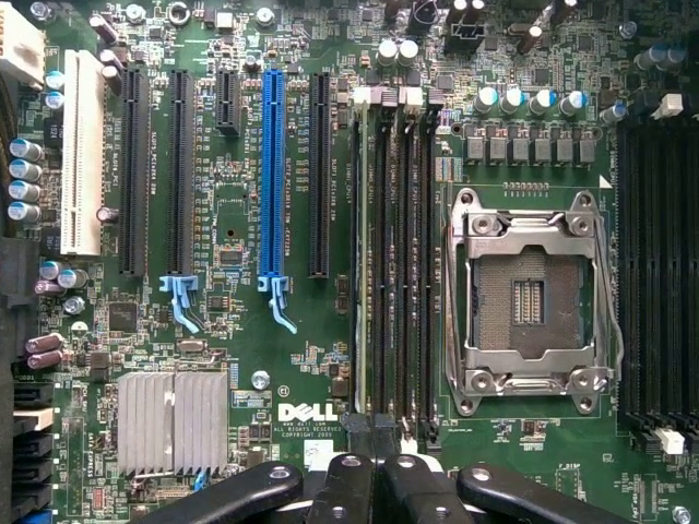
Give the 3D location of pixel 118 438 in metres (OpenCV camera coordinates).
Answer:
(-0.099, 0.074, 0.183)

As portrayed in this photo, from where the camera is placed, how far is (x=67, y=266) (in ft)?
0.623

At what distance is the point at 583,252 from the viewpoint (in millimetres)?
195

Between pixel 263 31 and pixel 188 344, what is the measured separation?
149 millimetres

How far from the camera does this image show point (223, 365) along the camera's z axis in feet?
0.638

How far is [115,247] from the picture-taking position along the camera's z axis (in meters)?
0.194

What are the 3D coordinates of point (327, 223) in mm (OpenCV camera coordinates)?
(-10, -20, 195)

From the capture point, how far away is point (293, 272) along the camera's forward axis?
0.197 metres

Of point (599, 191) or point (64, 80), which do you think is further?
point (599, 191)

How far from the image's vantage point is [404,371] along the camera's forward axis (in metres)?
0.195

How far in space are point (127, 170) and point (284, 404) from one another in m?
0.125

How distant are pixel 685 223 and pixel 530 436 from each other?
4.93 inches

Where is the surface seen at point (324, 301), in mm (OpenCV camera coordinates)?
(-11, 16, 197)

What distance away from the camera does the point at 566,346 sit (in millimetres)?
199

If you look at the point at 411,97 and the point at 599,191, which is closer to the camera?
the point at 411,97

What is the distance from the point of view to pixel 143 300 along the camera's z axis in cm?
19.4

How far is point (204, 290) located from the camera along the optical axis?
195mm

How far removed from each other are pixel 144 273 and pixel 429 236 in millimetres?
131

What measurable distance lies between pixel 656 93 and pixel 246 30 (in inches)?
7.43

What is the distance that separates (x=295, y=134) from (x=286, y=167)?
0.052 feet
